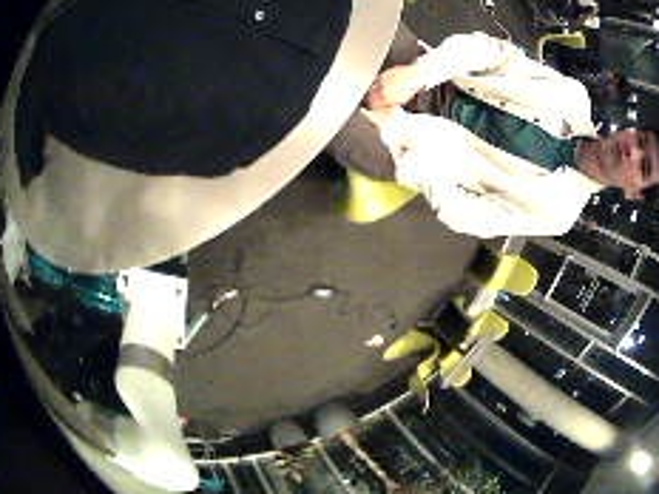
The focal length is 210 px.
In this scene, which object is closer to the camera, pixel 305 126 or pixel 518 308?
pixel 305 126

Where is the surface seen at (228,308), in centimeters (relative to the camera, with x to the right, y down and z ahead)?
(-60.5, 37.6, 125.1)

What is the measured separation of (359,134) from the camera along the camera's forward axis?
0.44 meters

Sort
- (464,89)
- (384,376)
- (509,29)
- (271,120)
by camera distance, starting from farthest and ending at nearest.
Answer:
(384,376) → (509,29) → (464,89) → (271,120)

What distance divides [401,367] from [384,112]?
10.992 ft

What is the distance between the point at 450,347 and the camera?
2.52 meters

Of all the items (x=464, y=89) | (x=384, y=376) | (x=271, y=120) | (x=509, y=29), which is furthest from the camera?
(x=384, y=376)

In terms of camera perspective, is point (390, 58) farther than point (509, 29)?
No

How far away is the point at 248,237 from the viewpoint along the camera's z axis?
3.592ft

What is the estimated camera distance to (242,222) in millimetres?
1047

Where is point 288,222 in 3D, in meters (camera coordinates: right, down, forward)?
(-0.222, -0.123, 1.143)

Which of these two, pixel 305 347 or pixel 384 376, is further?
pixel 384 376

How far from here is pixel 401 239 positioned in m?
1.57

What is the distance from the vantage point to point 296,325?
1.54m

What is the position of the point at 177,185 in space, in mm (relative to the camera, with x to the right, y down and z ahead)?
(-193, -65, 234)

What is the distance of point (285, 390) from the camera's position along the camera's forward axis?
1941 mm

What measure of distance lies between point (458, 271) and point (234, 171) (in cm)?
261.8

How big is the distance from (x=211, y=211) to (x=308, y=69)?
0.22 meters

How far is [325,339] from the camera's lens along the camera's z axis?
1.76 m

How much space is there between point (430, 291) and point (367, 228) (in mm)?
1276

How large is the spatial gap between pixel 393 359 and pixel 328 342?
4.260 feet

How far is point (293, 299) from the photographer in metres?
1.41

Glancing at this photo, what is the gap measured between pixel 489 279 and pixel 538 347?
7.980 feet
